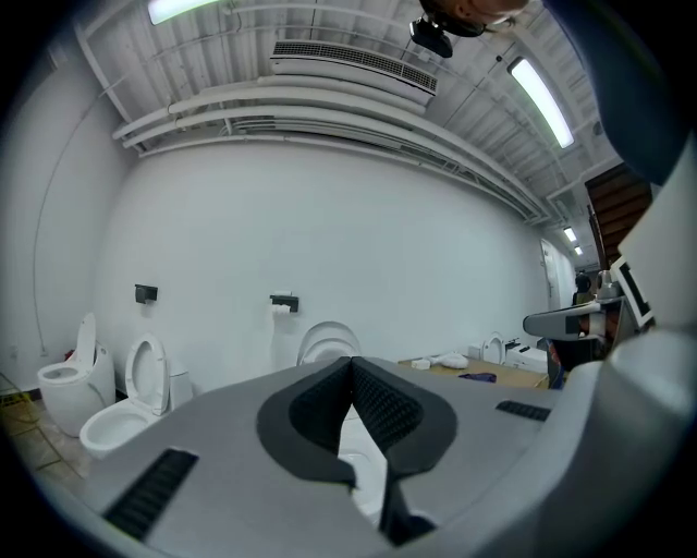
The distance from the camera to the spot at <291, 208> minus the distance to the spot at <429, 364> comes out to 0.5 ft.
The distance from the camera to the spot at <441, 286> minus the distance to the spot at <327, 266> comes out to 0.6 ft.
The spot at <404, 253> lies at roughly 4.2 ft from the camera.
The camera is separated from the spot at <318, 170> by 4.1 ft.
Taking depth into account, the spot at <318, 170> and the spot at <441, 286> are 4.8 ft apart.
Measured point to point, the spot at <326, 198> and the spot at <404, 253> are 2.5 ft apart.
Along the camera's viewing axis, the spot at <326, 198> is 4.0 ft out.
